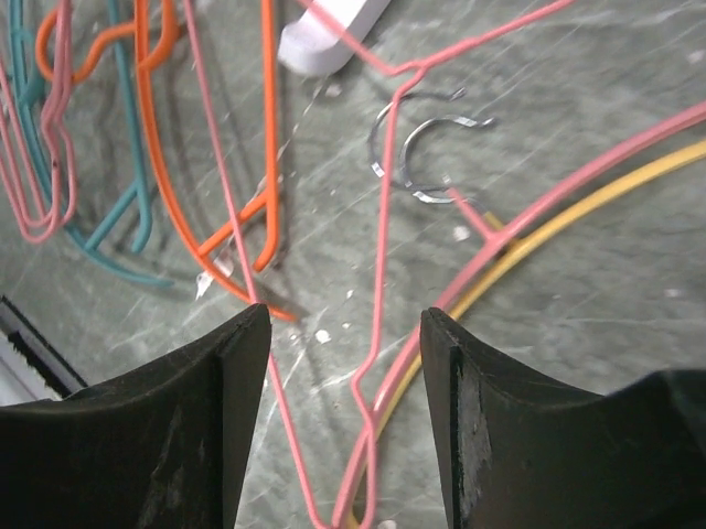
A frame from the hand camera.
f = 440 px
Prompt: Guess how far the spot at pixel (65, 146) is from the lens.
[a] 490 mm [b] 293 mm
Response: b

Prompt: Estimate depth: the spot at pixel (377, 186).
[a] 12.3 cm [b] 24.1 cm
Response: b

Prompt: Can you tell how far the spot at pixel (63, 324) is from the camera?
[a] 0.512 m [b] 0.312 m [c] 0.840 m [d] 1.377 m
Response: b

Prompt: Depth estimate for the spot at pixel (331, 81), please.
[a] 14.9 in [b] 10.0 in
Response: b

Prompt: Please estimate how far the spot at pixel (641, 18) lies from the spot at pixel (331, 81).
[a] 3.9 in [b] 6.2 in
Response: b

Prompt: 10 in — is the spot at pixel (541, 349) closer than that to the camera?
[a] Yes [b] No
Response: a

